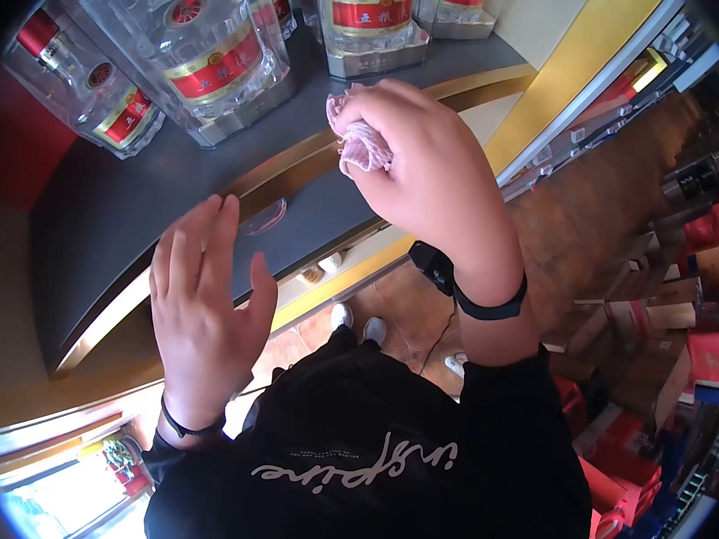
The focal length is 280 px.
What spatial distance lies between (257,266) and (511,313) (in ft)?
0.712

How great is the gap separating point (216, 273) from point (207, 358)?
0.062 meters

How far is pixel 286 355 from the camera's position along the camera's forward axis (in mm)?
1501

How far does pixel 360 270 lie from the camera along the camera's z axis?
1.003m

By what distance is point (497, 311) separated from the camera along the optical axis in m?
0.218

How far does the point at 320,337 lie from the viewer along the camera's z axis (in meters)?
1.506

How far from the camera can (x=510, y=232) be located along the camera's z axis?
0.569 ft

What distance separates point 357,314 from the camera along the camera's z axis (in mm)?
1506

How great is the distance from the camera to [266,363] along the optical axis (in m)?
1.478

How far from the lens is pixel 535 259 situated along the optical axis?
152.7cm

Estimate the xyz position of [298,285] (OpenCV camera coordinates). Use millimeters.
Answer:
(-214, 57, 952)

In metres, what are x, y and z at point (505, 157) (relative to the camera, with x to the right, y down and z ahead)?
(0.246, -0.188, 0.392)

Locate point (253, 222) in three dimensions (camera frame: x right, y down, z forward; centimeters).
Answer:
(-23.9, -10.7, 59.1)

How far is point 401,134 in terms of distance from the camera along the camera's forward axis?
5.72 inches
